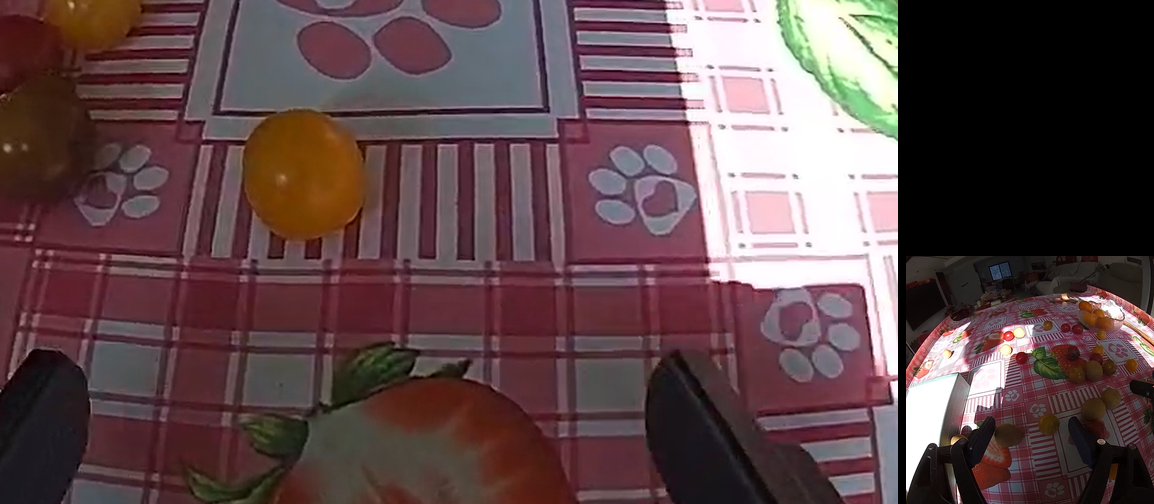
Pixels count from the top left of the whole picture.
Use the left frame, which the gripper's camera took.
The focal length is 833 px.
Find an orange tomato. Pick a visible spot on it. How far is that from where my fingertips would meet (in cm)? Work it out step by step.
Where the fingertips would meet: at (370, 371), depth: about 12.9 cm
Orange tomato: at (305, 174), depth: about 13.4 cm
Forward = object depth - fingertip depth = 13.4 - 12.9 = 0.5 cm
Right of the fingertips: about -1.0 cm
Down from the fingertips: about -3.1 cm
Straight-line distance = sqrt(forward^2 + right^2 + down^2) = sqrt(0.5^2 + (-1.0)^2 + (-3.1)^2) = 3.3 cm
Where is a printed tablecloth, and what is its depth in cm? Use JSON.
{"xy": [791, 86], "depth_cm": 15.3}
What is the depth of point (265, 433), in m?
0.126
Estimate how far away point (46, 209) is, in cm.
15.1
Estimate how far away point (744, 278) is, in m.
0.133
